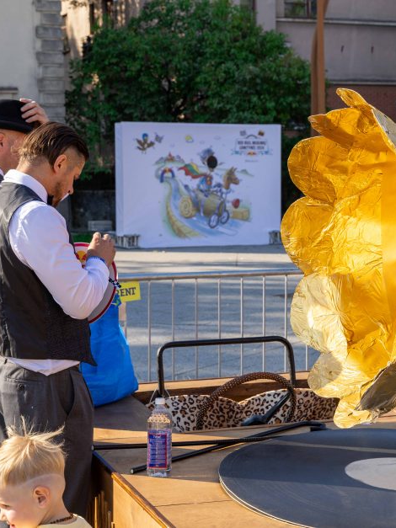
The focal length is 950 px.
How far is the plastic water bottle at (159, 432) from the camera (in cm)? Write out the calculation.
Edges: (160, 396), (158, 477)
Real size ≈ 28.5 cm
Size in the image = √((160 - 158)² + (477 - 396)²) = 81 px
Distance from the camera = focal length · real size / size in the image = 950 · 28.5 / 81 = 334.3 cm
